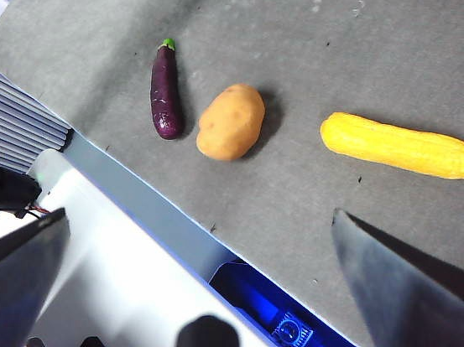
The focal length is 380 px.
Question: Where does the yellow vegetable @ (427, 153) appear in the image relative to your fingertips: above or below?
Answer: Above

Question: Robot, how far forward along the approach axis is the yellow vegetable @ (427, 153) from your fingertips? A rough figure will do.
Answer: About 0.17 m

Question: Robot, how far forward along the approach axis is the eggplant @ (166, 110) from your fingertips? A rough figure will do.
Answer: About 0.34 m

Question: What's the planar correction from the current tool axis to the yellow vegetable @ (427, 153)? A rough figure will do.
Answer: Right: 0.18 m, down: 0.05 m

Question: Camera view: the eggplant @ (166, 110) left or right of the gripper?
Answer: Left

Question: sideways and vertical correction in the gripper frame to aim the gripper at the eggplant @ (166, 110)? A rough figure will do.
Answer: Left: 0.04 m, down: 0.06 m

